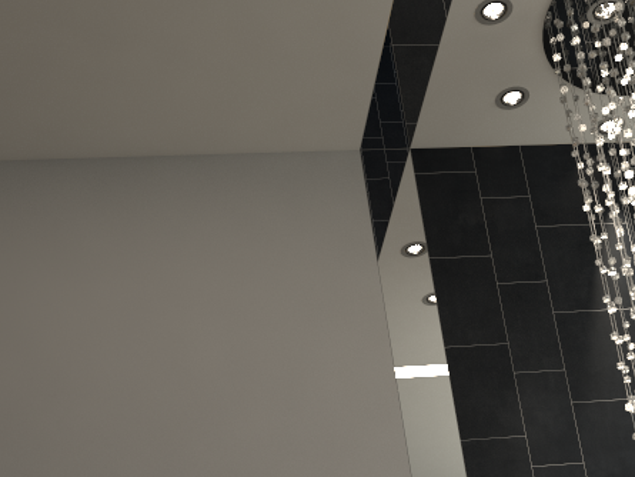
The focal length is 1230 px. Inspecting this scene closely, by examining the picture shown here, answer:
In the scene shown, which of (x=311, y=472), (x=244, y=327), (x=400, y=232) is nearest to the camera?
(x=311, y=472)

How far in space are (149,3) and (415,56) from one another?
4.66ft

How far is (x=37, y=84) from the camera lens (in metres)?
6.69

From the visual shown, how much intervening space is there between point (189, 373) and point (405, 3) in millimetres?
2122

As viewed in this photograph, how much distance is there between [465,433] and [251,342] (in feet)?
4.11

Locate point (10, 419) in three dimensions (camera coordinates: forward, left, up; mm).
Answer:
(6323, 1572, -906)

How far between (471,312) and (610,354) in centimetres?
81

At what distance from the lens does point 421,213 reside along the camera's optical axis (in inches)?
287

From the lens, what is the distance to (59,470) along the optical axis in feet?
20.3

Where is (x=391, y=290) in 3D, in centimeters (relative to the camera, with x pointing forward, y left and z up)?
(699, -41, -29)

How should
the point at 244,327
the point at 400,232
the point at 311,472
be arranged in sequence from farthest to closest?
the point at 400,232 → the point at 244,327 → the point at 311,472

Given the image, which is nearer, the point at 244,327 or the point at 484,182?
the point at 244,327

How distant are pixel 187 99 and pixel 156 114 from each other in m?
0.20

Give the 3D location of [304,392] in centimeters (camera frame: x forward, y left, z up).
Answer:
(659, 7, -80)

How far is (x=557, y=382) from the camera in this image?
6.80m

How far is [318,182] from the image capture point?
7.32m

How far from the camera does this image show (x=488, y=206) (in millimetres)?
7362

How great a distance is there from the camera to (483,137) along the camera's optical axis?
752cm

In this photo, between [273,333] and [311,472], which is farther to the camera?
[273,333]

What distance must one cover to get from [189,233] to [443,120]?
1.57 m

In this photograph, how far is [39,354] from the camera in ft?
21.5

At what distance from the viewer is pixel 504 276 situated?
7.12 m
